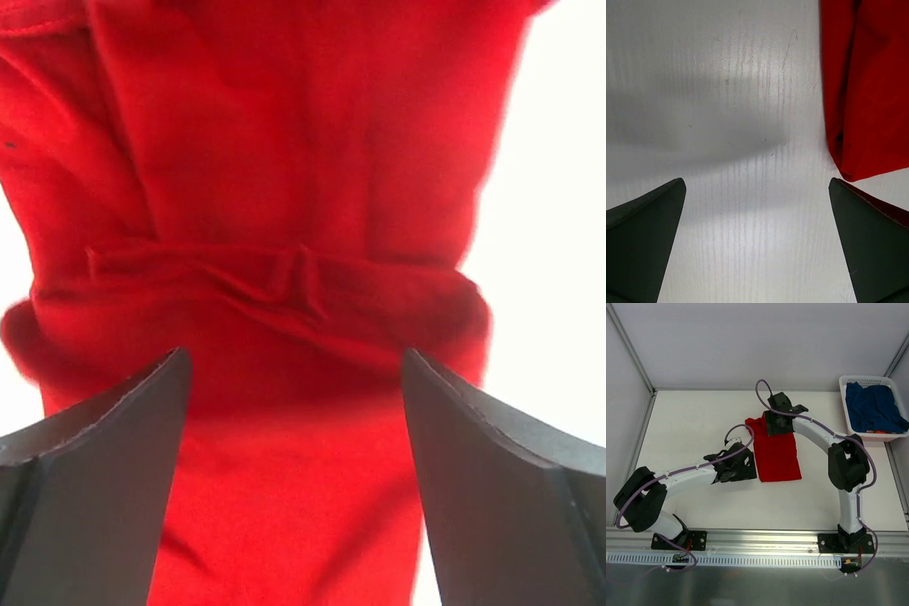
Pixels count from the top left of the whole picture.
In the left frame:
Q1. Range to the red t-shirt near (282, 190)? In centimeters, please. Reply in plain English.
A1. The red t-shirt near (282, 190) appears at a camera distance of 17.1 centimeters.

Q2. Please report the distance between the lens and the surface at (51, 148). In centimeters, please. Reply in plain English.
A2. In this image, the depth of the surface at (51, 148) is roughly 16.6 centimeters.

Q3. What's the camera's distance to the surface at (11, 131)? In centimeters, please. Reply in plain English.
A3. From where the picture was taken, the surface at (11, 131) is about 16.4 centimeters away.

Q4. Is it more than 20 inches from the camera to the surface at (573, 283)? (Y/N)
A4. N

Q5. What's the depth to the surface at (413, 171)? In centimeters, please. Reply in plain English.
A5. In this image, the depth of the surface at (413, 171) is roughly 16.7 centimeters.

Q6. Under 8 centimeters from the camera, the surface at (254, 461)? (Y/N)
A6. N

